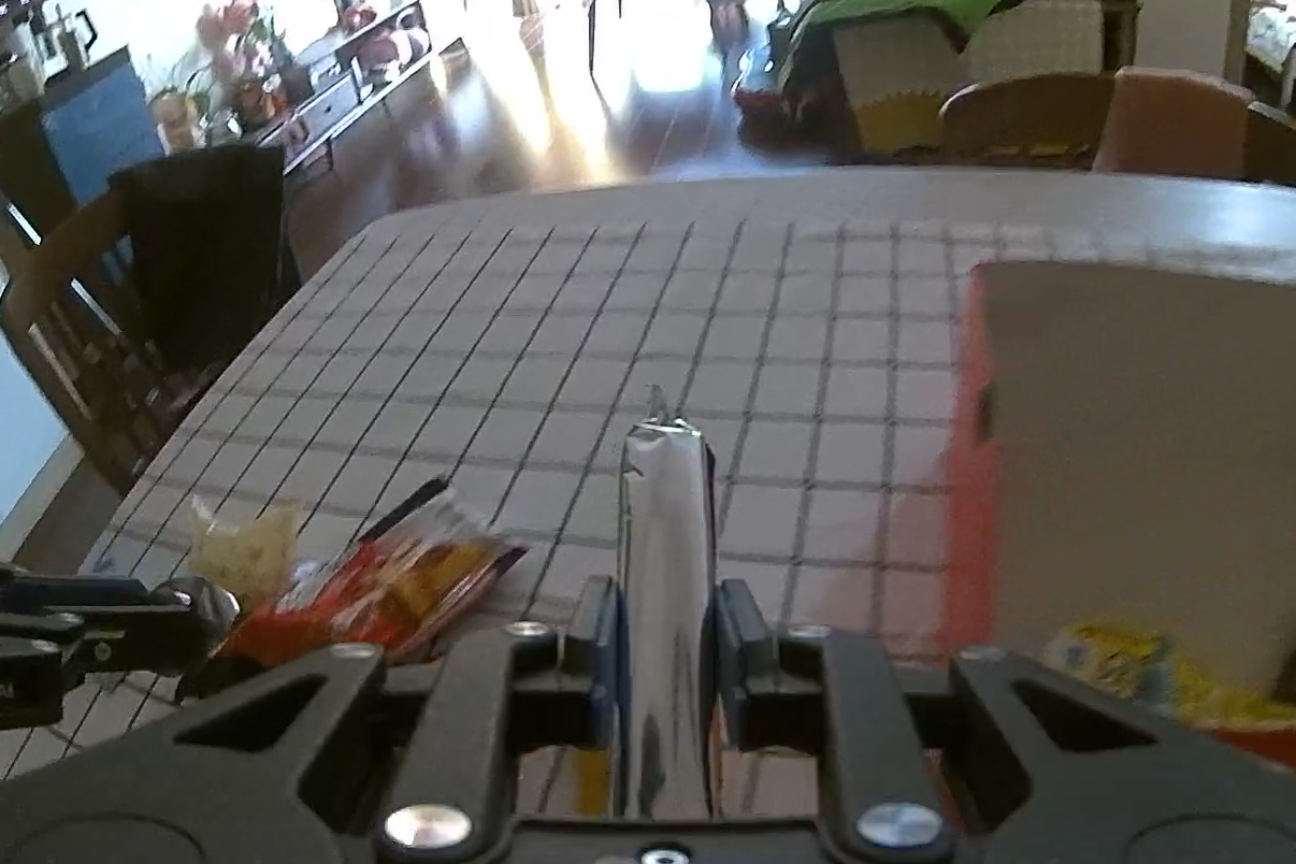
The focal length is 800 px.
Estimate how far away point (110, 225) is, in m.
0.95
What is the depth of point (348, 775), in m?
0.07
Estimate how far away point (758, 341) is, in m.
0.47
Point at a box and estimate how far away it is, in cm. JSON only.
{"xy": [1223, 432], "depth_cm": 31.2}
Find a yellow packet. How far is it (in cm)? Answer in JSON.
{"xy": [1132, 663], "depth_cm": 25.1}
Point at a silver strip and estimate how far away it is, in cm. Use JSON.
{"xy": [666, 572], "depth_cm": 12.0}
